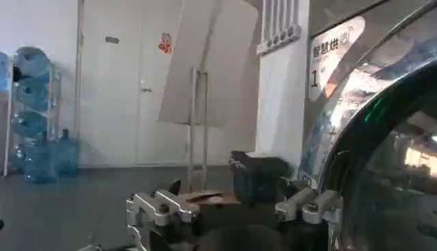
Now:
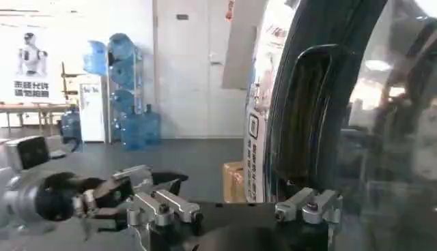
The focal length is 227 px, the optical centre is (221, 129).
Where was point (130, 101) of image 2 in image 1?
[40, 125]
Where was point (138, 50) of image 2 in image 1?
[55, 68]
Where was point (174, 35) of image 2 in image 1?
[101, 57]
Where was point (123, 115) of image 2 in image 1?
[30, 141]
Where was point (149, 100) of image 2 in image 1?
[66, 125]
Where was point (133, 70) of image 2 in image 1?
[48, 89]
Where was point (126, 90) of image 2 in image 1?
[36, 112]
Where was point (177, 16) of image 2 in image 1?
[107, 39]
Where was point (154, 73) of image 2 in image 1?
[75, 95]
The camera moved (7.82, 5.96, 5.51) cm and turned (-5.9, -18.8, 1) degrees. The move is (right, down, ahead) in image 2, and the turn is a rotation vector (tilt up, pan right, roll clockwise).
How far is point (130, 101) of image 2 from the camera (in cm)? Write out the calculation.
In image 1: (40, 125)
Lens distortion: small
With the camera's turn undone = (40, 125) rotated by (5.9, 18.8, -1) degrees = (139, 106)
Shift in x = 139 − 130 = 9 px, too small to triangulate
Estimated depth ≈ 271.1 cm
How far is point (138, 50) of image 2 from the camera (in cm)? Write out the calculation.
In image 1: (55, 68)
Lens distortion: small
With the camera's turn undone = (55, 68) rotated by (5.9, 18.8, -1) degrees = (146, 56)
Shift in x = 146 − 138 = 8 px, too small to triangulate
Estimated depth ≈ 301.2 cm
